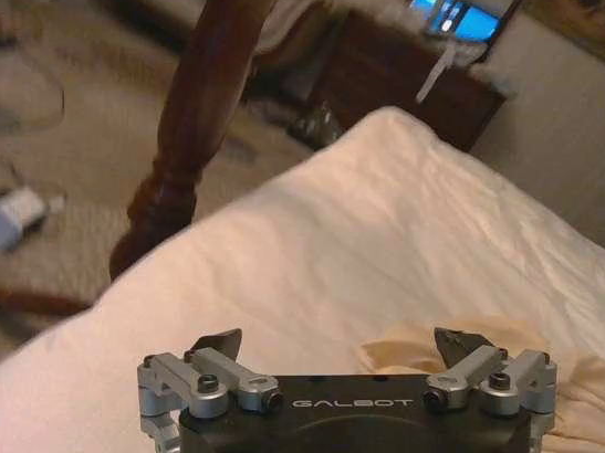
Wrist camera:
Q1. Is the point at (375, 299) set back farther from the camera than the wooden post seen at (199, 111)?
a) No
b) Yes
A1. a

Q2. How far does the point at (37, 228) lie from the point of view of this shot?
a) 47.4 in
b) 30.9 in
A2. a

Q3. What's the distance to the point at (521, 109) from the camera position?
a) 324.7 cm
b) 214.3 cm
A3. a

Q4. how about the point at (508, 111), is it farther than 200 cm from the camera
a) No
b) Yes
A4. b

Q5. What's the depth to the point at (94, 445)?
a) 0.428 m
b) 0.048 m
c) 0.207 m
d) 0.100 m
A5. c

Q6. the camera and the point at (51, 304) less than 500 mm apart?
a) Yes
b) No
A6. b

